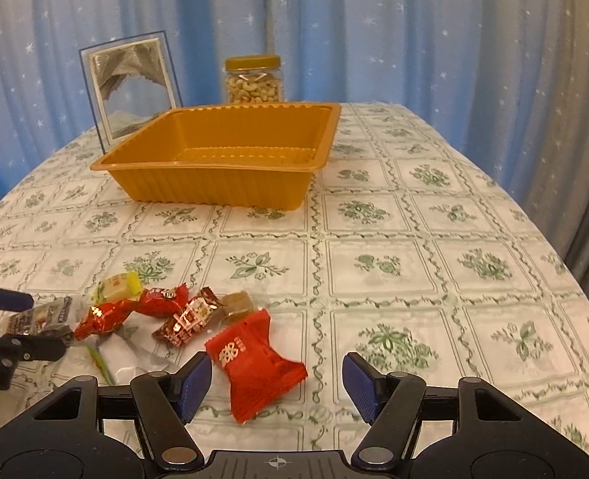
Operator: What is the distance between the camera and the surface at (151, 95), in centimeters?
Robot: I'd say 55.6 cm.
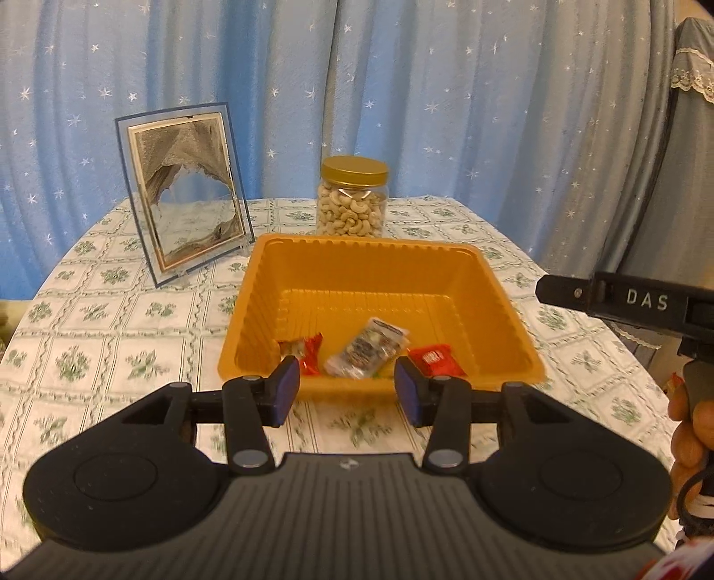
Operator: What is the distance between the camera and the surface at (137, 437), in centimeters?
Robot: I'd say 5.9 cm.
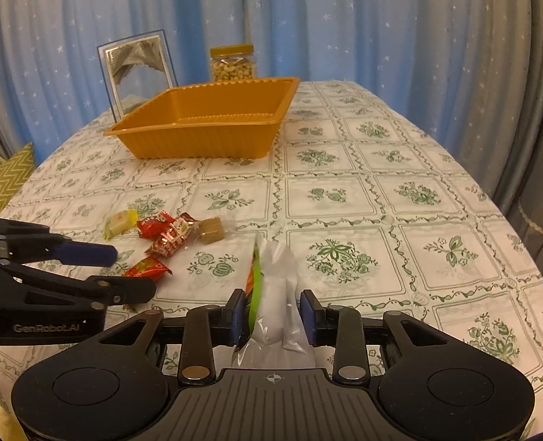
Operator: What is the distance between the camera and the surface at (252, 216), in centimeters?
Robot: I'd say 25.0 cm.
